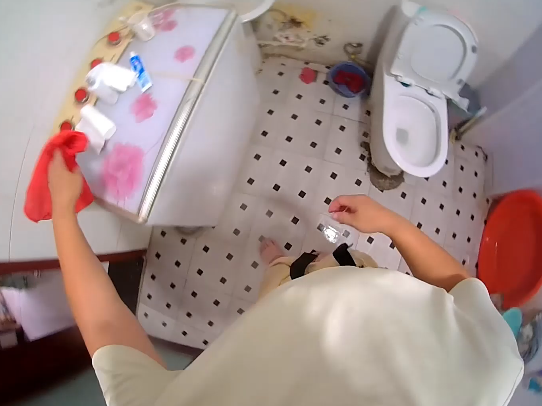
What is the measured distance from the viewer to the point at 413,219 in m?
1.242

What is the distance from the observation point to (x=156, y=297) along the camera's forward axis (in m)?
1.348

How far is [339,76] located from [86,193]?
1.447 metres

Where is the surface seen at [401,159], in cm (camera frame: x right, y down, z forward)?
(61.3, -19.5, 100.9)

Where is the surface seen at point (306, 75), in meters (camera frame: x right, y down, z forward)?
(0.242, -0.796, 1.378)

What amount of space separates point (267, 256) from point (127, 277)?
3.117 ft

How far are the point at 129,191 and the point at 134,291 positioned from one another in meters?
1.126

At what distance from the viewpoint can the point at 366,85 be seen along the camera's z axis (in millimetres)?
1294

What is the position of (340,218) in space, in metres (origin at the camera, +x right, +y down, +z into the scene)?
(0.131, 0.029, 0.446)

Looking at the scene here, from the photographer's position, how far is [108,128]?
56.9cm

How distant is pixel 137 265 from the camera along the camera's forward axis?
136.5 cm

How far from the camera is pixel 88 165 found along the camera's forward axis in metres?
0.585

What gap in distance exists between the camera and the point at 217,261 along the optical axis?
4.424 ft

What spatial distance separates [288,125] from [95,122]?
105.7 cm

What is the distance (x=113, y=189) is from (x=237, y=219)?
0.836 metres

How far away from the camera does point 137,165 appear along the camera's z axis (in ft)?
1.906

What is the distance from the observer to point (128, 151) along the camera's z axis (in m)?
0.579
